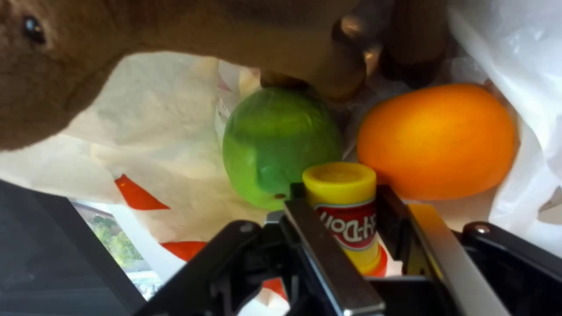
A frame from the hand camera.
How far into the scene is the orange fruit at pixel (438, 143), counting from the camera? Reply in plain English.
Its depth is about 14.1 centimeters.
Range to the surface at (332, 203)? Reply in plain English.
It's about 14.3 centimeters away.
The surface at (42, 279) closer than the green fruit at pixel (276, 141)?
no
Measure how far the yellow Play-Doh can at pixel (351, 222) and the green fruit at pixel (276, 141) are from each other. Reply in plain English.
Looks like 5.7 centimeters.
